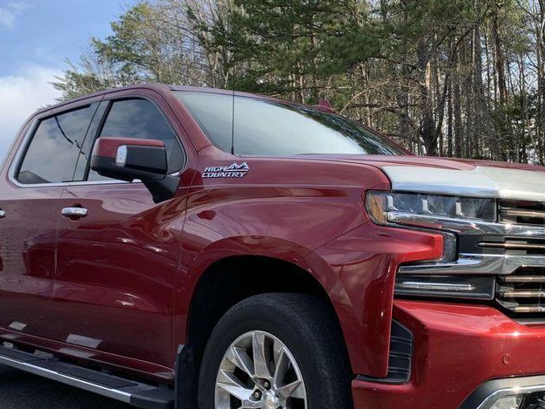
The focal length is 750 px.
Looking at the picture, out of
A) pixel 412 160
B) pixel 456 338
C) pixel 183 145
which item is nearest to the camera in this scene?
pixel 456 338

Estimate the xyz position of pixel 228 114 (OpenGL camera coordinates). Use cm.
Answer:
(-23, 47, -403)

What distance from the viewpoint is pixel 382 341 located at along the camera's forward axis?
260cm

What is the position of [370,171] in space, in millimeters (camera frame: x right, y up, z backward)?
(363, 122, -2784)

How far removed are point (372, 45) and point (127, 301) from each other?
57.8ft

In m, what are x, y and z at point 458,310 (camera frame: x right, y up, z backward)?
(0.65, -0.37, -2.61)

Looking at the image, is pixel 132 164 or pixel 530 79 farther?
pixel 530 79

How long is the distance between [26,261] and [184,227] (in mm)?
1598

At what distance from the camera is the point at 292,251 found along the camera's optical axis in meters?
2.92

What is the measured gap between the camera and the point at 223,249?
3.24 m

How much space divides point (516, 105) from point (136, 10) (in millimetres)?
22659

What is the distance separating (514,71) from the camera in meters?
24.0

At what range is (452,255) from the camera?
104 inches

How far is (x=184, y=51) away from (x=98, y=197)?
34.0 metres

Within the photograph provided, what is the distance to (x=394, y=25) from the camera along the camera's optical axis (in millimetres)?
20728

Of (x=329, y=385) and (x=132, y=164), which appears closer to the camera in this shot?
(x=329, y=385)

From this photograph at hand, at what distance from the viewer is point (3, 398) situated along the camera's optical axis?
5.31 metres

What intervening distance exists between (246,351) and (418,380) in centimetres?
83

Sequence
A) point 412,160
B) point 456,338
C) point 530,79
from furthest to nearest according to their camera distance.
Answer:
point 530,79
point 412,160
point 456,338

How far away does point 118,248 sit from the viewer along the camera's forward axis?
12.6 feet

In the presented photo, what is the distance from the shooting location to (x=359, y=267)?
8.76 feet

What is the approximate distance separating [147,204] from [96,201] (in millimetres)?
483

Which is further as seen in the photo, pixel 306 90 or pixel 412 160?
pixel 306 90
